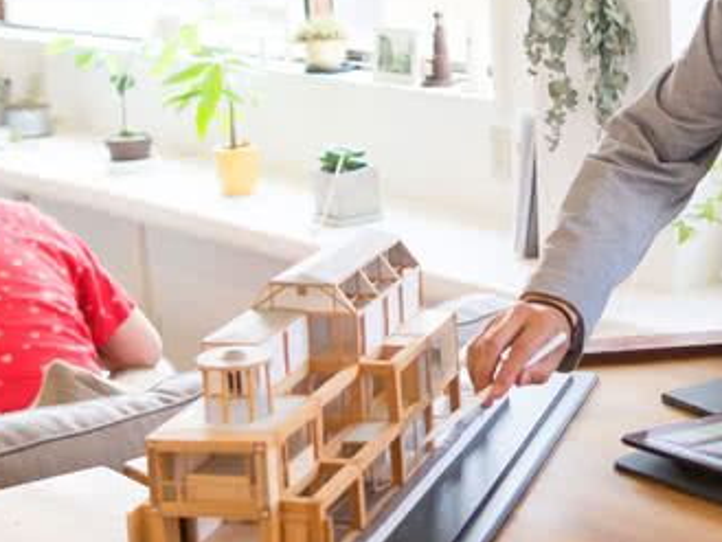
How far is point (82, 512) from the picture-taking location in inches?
66.8

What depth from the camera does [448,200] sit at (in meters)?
4.35

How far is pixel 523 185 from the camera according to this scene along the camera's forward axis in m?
3.79

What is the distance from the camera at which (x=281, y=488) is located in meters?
1.39

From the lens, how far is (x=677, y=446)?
1.65 m

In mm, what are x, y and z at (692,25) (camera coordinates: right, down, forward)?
(610, -453, 3369)

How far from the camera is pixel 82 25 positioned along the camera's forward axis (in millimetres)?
5666

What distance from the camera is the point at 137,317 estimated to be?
3032 millimetres

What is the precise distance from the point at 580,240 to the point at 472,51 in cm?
240

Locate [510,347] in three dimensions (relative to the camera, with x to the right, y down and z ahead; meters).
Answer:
(0.14, 0.07, 1.77)

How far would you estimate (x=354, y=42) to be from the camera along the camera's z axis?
15.4ft

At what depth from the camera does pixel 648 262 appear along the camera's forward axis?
355cm

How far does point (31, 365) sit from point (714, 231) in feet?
4.81

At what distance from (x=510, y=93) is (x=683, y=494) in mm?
2386

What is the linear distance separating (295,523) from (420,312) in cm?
37

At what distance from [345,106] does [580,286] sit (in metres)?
2.79

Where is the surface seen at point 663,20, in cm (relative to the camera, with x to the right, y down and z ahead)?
(56, -46, 337)
